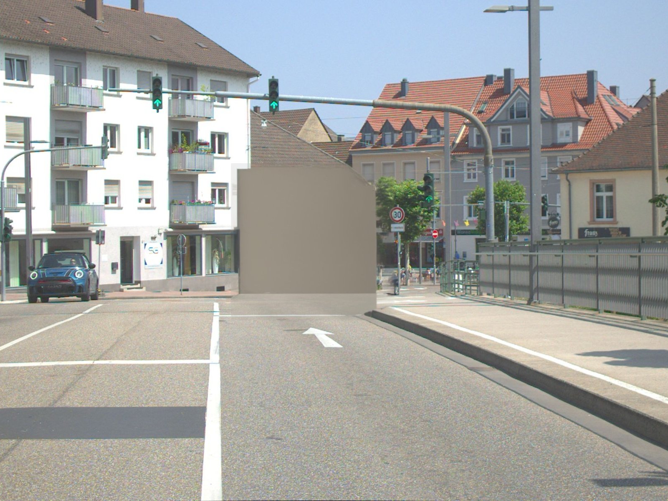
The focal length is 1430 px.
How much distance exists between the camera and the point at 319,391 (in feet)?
45.7

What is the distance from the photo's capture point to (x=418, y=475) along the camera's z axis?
918 centimetres

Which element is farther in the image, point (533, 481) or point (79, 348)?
point (79, 348)

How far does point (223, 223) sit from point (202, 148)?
209 inches

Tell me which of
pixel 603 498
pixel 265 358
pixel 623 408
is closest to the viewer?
pixel 603 498

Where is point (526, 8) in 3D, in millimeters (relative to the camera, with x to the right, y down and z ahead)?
(3912, -4878, 29153)

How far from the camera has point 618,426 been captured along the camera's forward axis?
11.7 metres

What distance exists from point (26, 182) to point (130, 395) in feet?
178

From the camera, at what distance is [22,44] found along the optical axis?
65428 mm

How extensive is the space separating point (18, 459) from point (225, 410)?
303 centimetres

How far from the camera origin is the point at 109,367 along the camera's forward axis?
16.5 meters

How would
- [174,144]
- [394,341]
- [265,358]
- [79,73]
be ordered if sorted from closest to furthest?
[265,358]
[394,341]
[79,73]
[174,144]

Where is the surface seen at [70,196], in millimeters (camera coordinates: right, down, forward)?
(-12630, -2582, 68261)

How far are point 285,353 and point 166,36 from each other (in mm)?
61557

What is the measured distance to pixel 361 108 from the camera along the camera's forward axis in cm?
3381

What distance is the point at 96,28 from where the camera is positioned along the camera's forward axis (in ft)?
236

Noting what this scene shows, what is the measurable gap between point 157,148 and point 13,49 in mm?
11561

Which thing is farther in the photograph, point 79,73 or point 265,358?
point 79,73

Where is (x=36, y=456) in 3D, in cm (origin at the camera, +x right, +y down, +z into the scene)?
(-205, 141, 984)

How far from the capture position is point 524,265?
3156 centimetres

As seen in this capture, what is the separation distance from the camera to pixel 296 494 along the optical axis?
8.36 meters

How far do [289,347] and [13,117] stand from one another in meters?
46.0

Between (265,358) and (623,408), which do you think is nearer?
(623,408)
